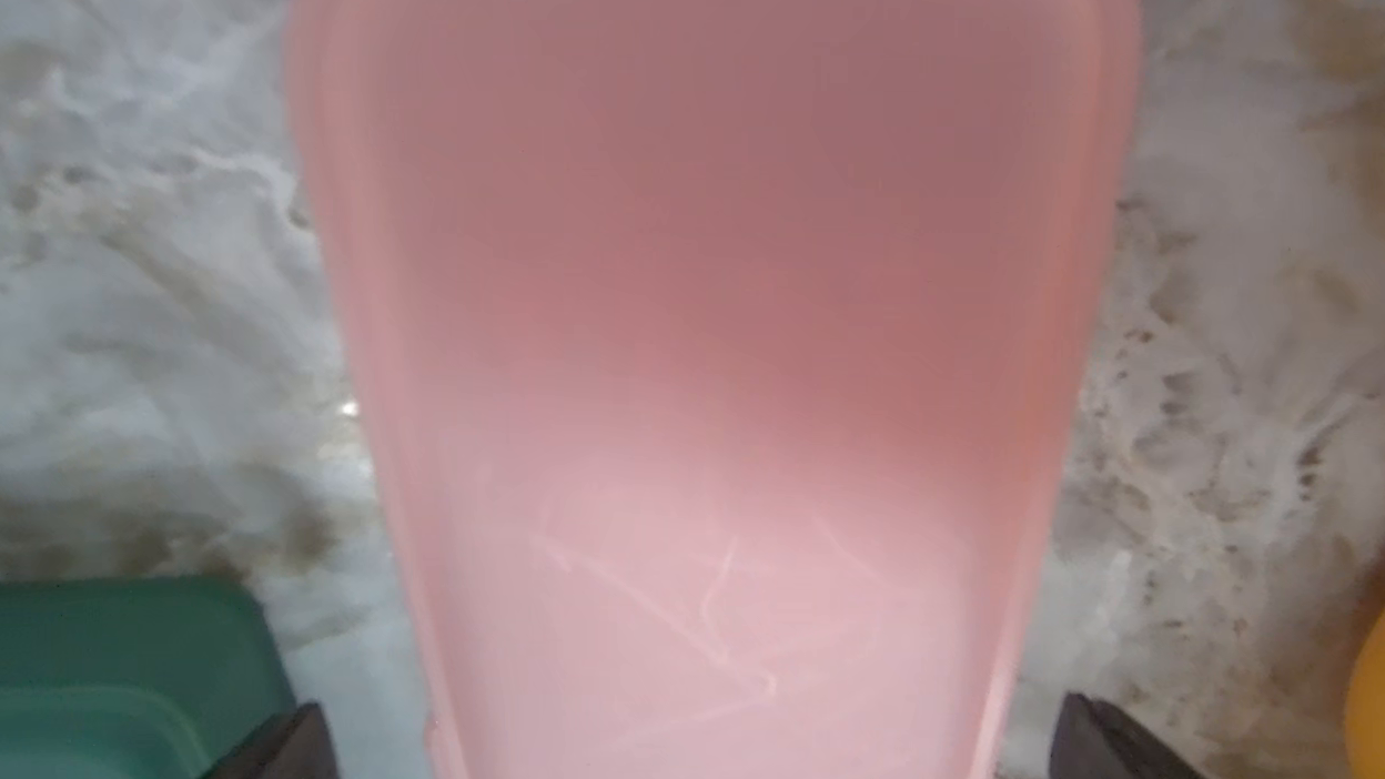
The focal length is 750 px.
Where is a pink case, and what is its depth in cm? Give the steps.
Pixel: (760, 542)
Edges: (357, 385), (1075, 385)
Apparent size = 1075 - 357 = 718 px
Real size ≈ 9.1 cm
Distance from the camera = focal length · real size / apparent size = 750 · 9.1 / 718 = 9.5 cm
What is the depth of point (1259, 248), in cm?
8.7
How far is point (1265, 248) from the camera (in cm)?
8.7
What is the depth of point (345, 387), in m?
0.095
